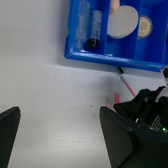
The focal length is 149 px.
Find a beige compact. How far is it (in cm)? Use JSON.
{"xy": [144, 26], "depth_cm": 39.9}
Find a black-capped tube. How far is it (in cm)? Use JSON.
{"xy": [95, 28], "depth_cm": 36.8}
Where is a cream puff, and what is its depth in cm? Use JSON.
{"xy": [123, 22], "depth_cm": 36.9}
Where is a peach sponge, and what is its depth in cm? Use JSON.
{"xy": [115, 5], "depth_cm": 36.2}
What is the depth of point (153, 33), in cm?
42.6
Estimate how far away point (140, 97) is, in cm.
30.8
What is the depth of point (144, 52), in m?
0.436
